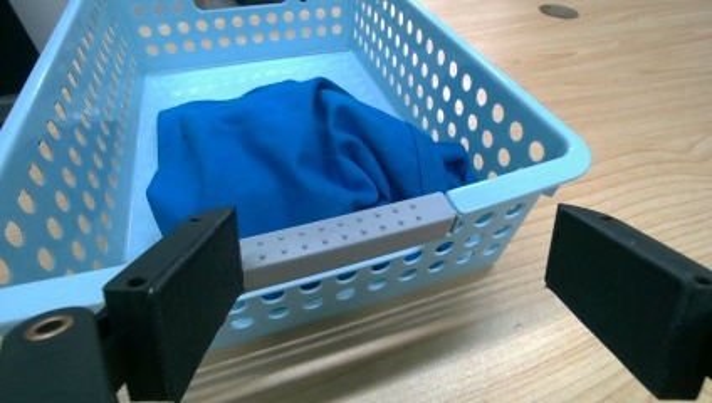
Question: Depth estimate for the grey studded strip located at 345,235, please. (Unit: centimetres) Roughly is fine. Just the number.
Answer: 11

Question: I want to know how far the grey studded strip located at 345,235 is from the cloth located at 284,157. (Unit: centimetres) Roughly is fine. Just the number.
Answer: 6

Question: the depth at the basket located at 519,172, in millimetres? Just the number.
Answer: 129

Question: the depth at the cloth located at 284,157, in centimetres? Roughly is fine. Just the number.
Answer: 15

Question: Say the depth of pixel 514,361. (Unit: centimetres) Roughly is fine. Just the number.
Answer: 17

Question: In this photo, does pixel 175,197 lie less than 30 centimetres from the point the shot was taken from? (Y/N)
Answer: Y

